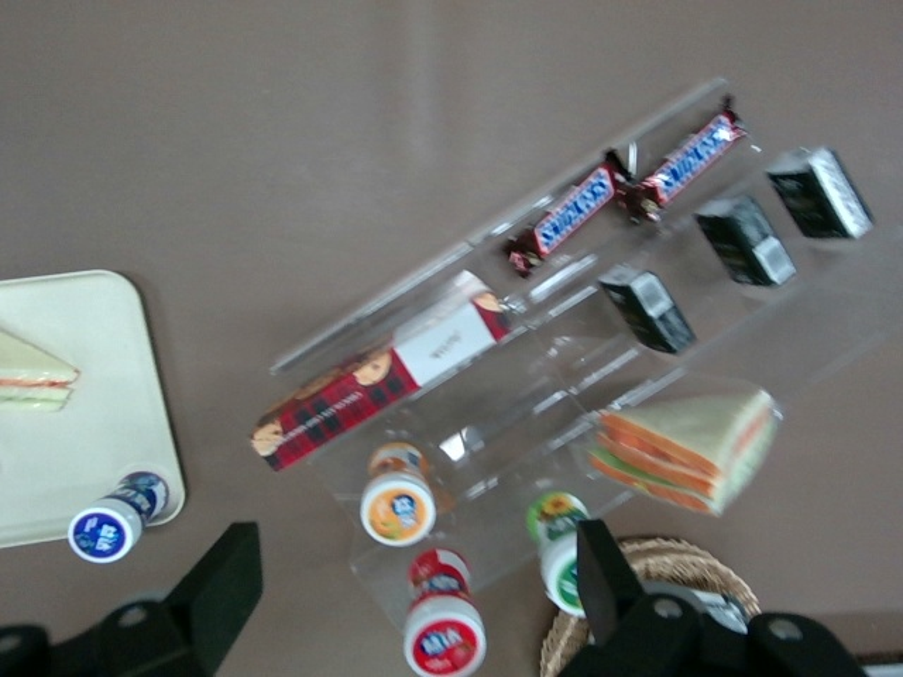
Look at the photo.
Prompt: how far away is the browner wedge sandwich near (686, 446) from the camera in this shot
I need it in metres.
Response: Looks like 0.346 m.

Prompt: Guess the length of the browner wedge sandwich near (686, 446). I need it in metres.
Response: About 0.130 m, I think.

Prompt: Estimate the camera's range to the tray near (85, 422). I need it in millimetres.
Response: Somewhere near 545 mm.

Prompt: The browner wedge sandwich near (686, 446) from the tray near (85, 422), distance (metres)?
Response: Close to 0.560 m.

